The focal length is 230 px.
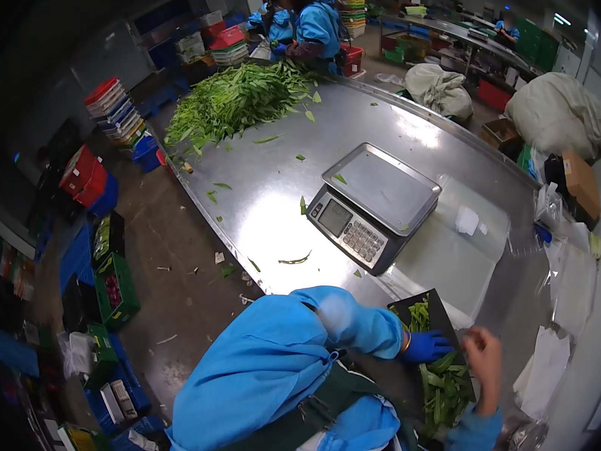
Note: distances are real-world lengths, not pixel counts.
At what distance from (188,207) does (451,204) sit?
2.012 meters

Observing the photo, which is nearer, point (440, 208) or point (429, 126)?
point (440, 208)

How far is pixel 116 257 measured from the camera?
159.0 centimetres

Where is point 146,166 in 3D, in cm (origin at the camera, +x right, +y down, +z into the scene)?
(-183.8, -69.1, 222.3)

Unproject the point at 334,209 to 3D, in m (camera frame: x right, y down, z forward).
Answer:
(0.105, -0.050, 0.707)

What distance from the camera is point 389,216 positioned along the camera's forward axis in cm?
61.1

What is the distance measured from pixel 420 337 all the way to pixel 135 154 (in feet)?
9.680

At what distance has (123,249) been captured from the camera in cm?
178.3

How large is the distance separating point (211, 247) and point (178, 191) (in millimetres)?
851

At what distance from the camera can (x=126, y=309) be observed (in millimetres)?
1345

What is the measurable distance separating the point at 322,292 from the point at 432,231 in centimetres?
48.2

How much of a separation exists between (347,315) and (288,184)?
0.613 meters

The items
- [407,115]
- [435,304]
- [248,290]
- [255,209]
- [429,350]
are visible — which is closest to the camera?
[429,350]

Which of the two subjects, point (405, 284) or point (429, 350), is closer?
point (429, 350)

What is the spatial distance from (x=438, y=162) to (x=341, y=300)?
75.2 centimetres

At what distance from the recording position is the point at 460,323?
19.47 inches

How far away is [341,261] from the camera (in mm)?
683

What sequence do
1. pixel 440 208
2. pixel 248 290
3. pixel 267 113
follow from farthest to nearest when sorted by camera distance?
pixel 248 290 → pixel 267 113 → pixel 440 208

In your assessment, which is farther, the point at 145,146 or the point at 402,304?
the point at 145,146

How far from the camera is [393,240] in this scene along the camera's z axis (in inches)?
24.12

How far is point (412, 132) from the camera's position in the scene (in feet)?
2.912

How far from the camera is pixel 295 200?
82.7 centimetres

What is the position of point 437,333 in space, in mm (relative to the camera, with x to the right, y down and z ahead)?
(323, 259, 434)
